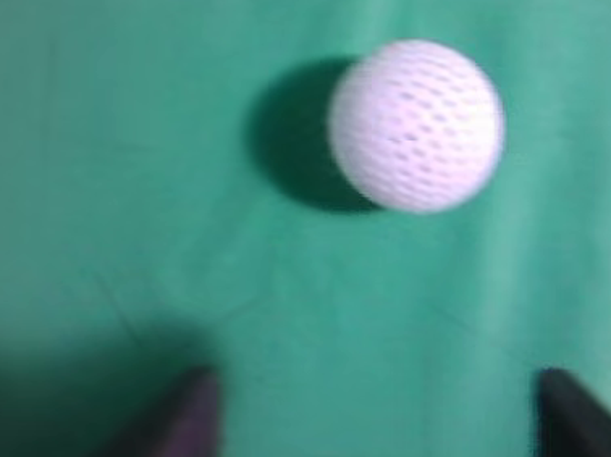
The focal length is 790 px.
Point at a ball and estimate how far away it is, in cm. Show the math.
Position in the image: (416, 113)
Opposite edges: (328, 126), (503, 126)
Apparent span = 503 - 328 = 175 px
True span ≈ 4.2 cm
Depth = focal length * true span / apparent span = 790 * 4.2 / 175 = 19.0 cm
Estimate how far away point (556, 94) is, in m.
0.214
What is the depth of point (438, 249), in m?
0.212
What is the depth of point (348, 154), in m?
0.187
